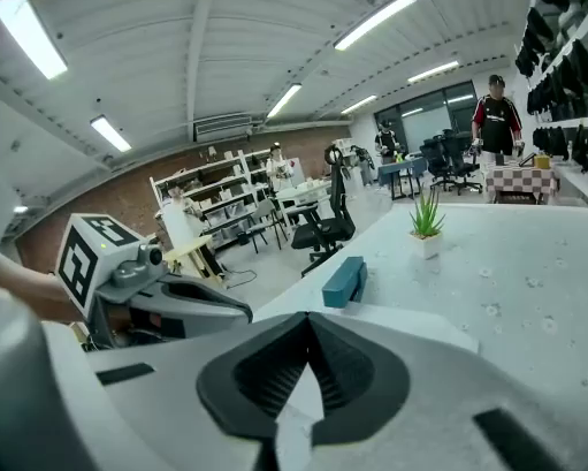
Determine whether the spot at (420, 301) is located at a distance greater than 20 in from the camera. No.
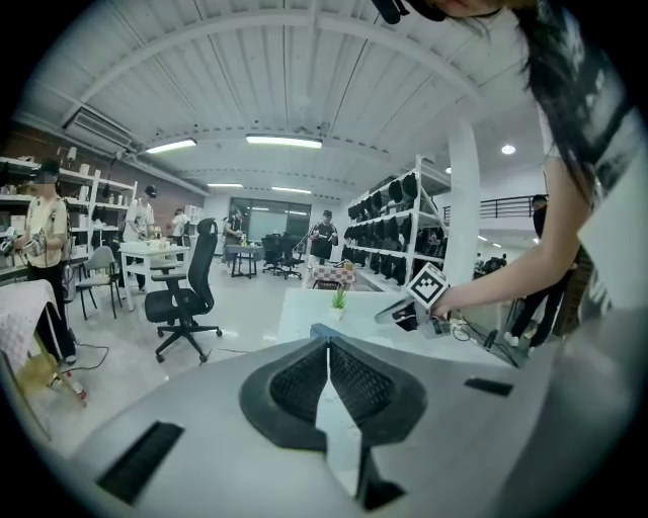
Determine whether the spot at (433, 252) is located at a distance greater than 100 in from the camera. No.
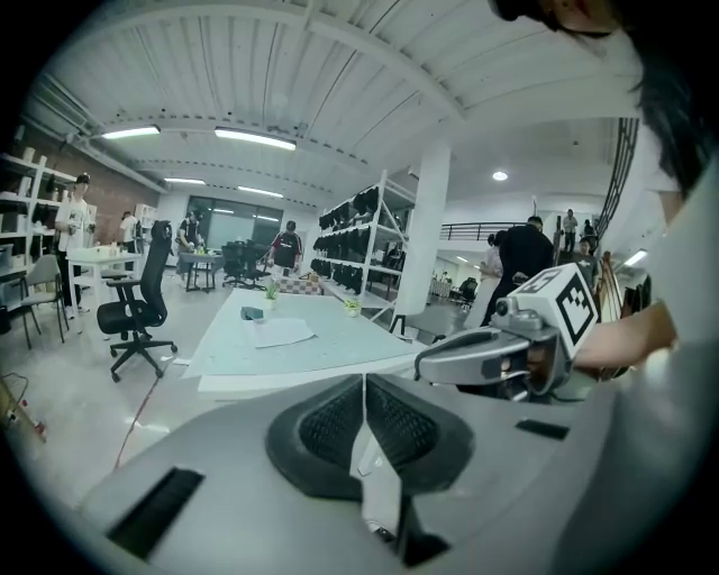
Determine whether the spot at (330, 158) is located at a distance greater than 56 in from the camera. Yes.
